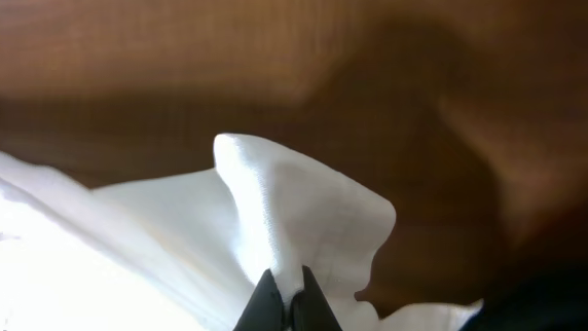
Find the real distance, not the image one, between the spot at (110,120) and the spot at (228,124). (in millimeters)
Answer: 103 millimeters
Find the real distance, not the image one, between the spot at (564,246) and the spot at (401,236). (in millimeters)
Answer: 62 millimeters
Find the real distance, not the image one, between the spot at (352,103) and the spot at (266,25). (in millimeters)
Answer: 62 millimeters
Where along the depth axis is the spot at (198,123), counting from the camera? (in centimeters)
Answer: 20.2 centimeters
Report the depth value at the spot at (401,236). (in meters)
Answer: 0.159 meters
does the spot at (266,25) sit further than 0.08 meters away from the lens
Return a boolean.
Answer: True
